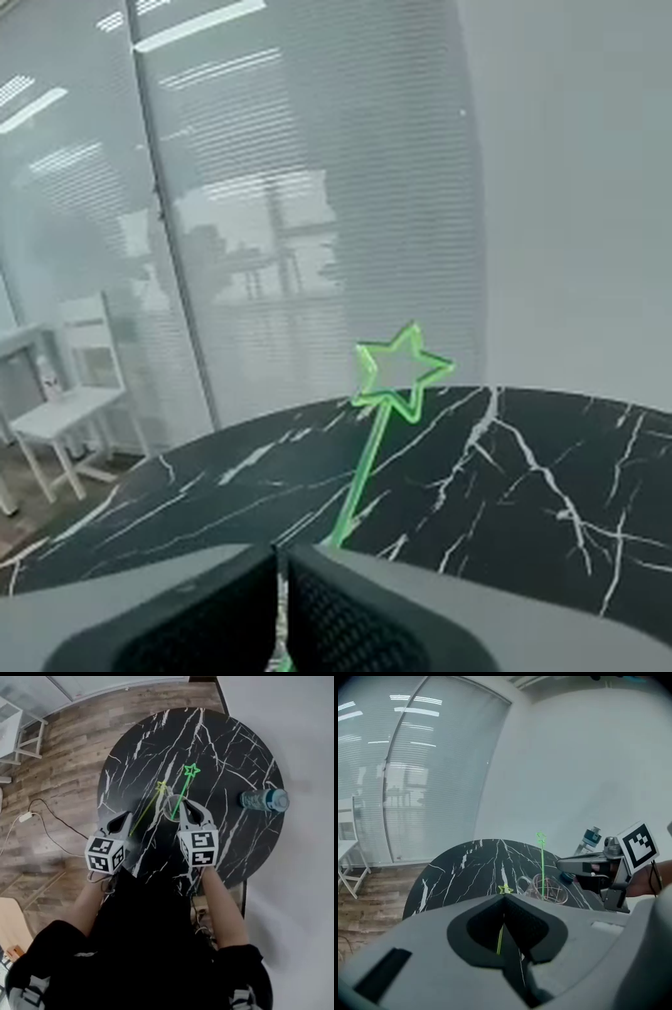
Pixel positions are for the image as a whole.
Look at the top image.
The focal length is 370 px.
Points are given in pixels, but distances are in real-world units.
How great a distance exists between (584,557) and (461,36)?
130.5 cm

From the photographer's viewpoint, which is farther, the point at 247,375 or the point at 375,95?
the point at 247,375

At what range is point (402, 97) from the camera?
3.479 feet

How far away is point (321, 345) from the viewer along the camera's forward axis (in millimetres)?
1358

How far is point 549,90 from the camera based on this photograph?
91.8 centimetres

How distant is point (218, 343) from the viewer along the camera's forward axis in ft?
4.678

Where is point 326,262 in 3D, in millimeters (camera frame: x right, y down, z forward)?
(-31, -253, 1260)

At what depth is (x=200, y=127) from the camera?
117.5 cm

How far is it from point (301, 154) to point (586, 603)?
4.173 feet

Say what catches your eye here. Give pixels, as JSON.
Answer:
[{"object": "stick", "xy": [367, 453]}]

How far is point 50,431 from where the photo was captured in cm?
110.3

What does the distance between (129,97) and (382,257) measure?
1142 millimetres

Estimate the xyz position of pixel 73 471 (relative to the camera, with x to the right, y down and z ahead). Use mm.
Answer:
(-999, 514, 1146)

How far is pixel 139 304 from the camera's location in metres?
1.424

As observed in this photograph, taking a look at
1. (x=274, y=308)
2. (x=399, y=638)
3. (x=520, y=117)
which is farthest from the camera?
(x=274, y=308)

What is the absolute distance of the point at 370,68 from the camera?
104.5 cm

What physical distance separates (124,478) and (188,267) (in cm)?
112.6

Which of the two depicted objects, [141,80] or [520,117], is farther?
[141,80]
